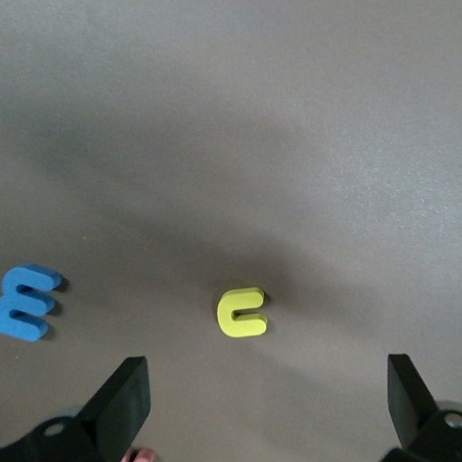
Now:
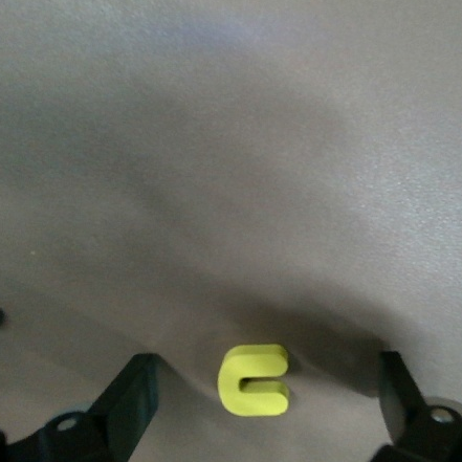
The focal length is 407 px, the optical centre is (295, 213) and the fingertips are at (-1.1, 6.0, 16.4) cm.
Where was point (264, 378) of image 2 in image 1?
[248, 310]
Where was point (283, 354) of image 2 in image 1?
[260, 292]
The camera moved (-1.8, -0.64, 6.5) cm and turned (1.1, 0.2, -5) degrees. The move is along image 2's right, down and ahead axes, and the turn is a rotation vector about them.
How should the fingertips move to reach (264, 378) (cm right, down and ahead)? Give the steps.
Match in image 1: (248, 310)
Lens distortion: small
Corrected for the turn = (248, 310) rotated by (-1.1, -0.2, 5) degrees = (238, 314)
Shift in y = 314 - 378 = -64 px
Pixels from centre = 314 - 213 = 101 px
Depth = (focal length * move down - pixels from centre * move ahead) / shift = (407 * (-0.64) - 101 * 6.5) / (-64) = (-260.48 - 656.5) / (-64) = -916.98 / (-64) = 14.3 cm
Right of the camera = (x - centre x) * depth / focal length = (264 - 295) * 14.3 / 407 = -1.1 cm
Down from the camera = (y - centre y) * depth / focal length = (378 - 213) * 14.3 / 407 = 5.8 cm
Offset = (right, down, depth) - fingertips = (-1.1, 5.8, 14.3) - (-1.1, 6.0, 16.4) = (0.0, -0.2, -2.1) cm
Would closing now pinch that exact spot? yes
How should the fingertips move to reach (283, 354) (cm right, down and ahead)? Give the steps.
Match in image 1: (260, 292)
Lens distortion: small
Corrected for the turn = (260, 292) rotated by (-1.1, -0.2, 5) degrees = (251, 297)
Shift in y = 297 - 354 = -57 px
Pixels from centre = 297 - 213 = 84 px
Depth = (focal length * move down - pixels from centre * move ahead) / shift = (407 * (-0.64) - 84 * 6.5) / (-57) = (-260.48 - 546) / (-57) = -806.48 / (-57) = 14.1 cm
Right of the camera = (x - centre x) * depth / focal length = (283 - 295) * 14.1 / 407 = -0.4 cm
Down from the camera = (y - centre y) * depth / focal length = (354 - 213) * 14.1 / 407 = 4.9 cm
Offset = (right, down, depth) - fingertips = (-0.4, 4.9, 14.1) - (-1.1, 6.0, 16.4) = (0.7, -1.1, -2.3) cm
Would closing now pinch that exact spot? maybe
